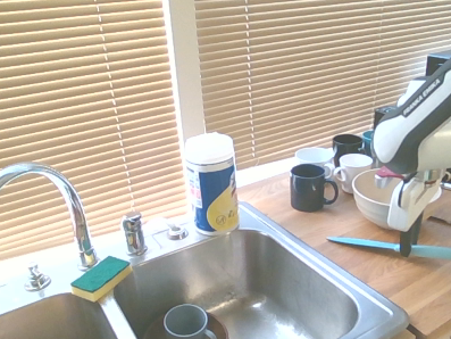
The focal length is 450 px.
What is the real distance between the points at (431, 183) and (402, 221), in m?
0.096
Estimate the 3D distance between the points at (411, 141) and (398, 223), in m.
0.203
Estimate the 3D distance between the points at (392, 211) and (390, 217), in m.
0.014
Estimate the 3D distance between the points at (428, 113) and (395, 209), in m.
0.235
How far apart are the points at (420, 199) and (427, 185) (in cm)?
2.7
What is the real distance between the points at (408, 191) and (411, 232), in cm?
12.2
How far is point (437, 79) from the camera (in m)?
0.569
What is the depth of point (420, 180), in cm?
78.6
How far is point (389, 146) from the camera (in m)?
0.665
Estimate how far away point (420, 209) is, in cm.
82.4
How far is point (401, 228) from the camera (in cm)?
77.5
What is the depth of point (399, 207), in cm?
76.8
